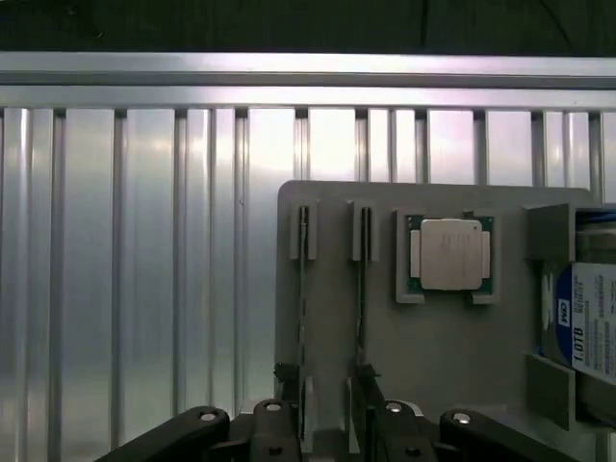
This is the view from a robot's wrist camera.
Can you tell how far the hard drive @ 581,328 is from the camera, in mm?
202 mm from the camera.

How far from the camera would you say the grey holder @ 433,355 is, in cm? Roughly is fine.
About 24 cm from the camera.

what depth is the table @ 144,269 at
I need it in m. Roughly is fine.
I'd say 0.24 m.

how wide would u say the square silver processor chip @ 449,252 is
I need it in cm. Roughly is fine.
It's about 4 cm across.

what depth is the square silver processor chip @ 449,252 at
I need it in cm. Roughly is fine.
It's roughly 23 cm from the lens.

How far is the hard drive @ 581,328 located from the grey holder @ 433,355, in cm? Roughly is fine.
About 8 cm, straight-line.

